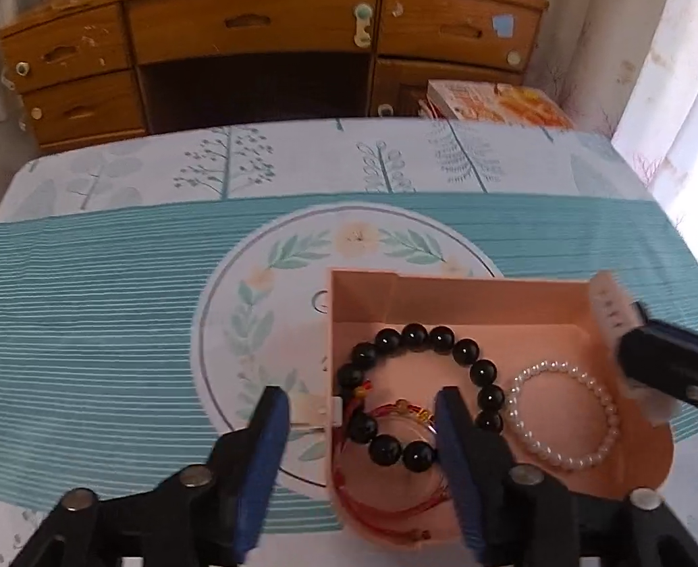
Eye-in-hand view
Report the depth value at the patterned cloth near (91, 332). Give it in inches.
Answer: 8.9 in
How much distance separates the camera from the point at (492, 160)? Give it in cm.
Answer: 35.0 cm
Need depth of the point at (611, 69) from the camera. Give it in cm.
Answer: 56.6 cm
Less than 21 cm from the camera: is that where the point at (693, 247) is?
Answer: Nope
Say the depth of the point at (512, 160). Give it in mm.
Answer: 354 mm
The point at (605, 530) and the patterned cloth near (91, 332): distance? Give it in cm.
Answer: 27.2 cm
